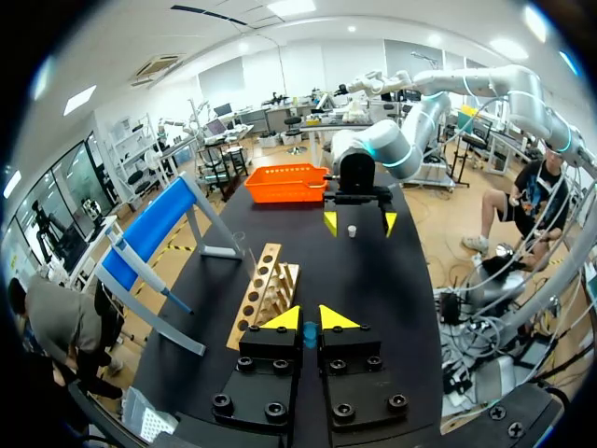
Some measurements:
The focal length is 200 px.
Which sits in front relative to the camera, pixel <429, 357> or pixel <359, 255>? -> Pixel <429, 357>
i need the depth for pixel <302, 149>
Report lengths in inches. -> Around 128.3 in
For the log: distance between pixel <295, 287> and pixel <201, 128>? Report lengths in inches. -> Around 118.7 in
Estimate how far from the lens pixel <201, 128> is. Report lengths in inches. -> Around 92.7 in
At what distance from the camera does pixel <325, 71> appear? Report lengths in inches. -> Around 142.5 in
